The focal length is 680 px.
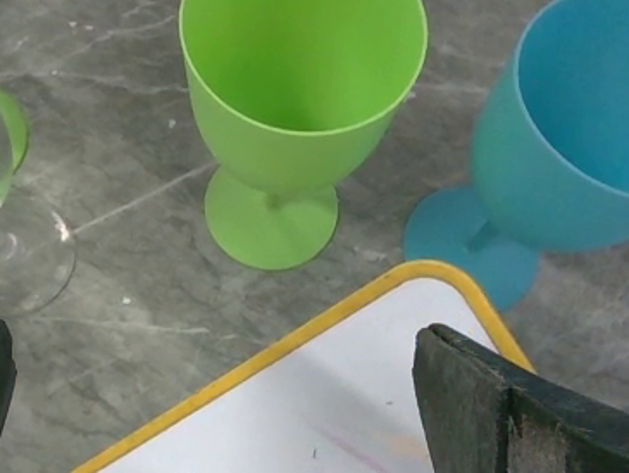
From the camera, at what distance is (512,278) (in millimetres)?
381

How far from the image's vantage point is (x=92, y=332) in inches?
13.62

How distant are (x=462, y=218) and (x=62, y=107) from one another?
9.40 inches

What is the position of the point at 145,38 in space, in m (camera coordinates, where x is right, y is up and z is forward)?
(-0.104, 0.121, 0.408)

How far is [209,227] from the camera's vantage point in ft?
1.22

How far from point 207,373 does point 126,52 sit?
200 millimetres

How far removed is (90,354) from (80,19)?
0.21 meters

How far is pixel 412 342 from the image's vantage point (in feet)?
0.76

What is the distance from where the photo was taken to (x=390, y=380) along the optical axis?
0.23 metres

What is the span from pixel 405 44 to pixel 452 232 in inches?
6.44

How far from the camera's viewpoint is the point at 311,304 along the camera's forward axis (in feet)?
1.20

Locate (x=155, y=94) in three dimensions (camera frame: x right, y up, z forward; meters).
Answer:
(-0.094, 0.084, 0.397)

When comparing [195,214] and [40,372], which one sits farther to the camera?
[195,214]

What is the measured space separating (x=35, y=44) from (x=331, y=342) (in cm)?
28.1

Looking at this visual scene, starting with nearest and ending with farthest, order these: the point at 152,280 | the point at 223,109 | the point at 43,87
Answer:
the point at 223,109 < the point at 152,280 < the point at 43,87

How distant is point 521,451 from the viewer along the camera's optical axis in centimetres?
10.0

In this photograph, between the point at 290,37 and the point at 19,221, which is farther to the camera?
the point at 19,221

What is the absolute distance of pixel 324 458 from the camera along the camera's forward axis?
0.24 m

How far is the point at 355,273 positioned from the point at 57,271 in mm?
162

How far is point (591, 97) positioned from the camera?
28.6 cm

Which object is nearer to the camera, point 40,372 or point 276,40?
point 276,40

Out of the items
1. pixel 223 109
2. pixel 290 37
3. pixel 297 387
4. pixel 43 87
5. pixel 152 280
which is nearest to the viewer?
pixel 223 109

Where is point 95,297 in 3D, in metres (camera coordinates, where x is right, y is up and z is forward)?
(-0.117, -0.033, 0.352)
